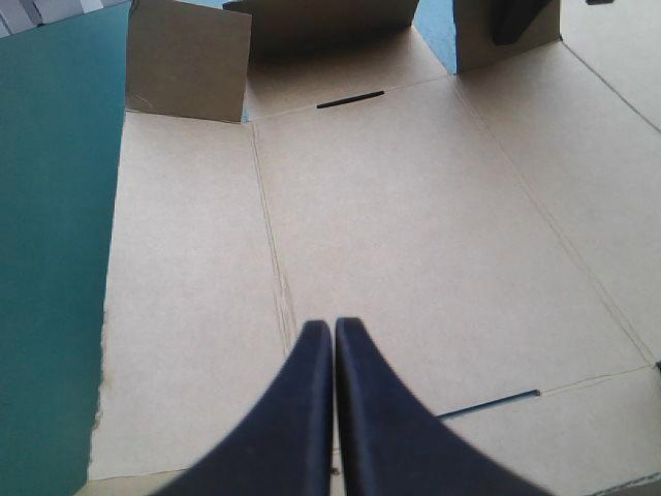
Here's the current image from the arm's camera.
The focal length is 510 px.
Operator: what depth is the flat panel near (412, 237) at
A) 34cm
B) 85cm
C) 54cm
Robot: A
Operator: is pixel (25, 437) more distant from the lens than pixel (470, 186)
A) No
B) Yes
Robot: A
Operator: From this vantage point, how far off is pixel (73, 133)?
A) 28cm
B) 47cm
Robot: B
